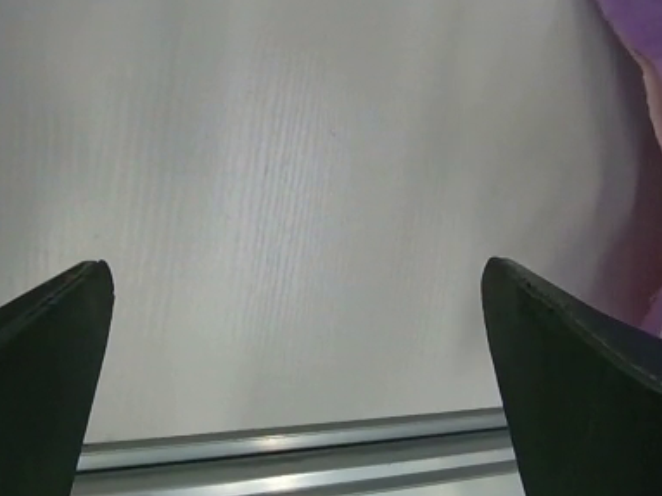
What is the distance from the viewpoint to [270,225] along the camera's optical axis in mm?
348

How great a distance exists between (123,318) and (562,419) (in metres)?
0.258

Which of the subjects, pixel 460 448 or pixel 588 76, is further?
pixel 460 448

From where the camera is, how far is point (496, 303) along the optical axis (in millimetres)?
142

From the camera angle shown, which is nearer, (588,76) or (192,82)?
(192,82)

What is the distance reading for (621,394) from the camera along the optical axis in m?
0.088

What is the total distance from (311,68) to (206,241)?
4.00 inches

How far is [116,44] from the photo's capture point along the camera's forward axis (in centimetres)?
29.1

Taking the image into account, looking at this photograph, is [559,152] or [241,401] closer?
[241,401]

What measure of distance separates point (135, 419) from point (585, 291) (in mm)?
298

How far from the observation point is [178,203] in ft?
1.061

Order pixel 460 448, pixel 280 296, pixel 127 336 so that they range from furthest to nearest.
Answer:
pixel 460 448
pixel 280 296
pixel 127 336

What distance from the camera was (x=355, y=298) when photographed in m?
0.383

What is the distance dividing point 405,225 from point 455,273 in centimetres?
4.9

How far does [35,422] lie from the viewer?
10.7 cm

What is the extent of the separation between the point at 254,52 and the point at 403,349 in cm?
19.4

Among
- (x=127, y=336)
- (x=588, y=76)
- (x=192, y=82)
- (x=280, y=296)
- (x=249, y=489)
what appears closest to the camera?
(x=192, y=82)

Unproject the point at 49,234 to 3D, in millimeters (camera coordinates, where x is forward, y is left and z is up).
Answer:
(301, 129, 6)

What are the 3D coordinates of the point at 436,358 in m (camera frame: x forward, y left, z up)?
(0.420, -0.063, -0.066)

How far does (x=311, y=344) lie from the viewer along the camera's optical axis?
378mm

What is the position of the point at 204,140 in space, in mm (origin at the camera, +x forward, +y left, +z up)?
(320, 61, 52)

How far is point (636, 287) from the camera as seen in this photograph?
0.484m

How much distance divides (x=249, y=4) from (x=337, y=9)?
0.155 ft
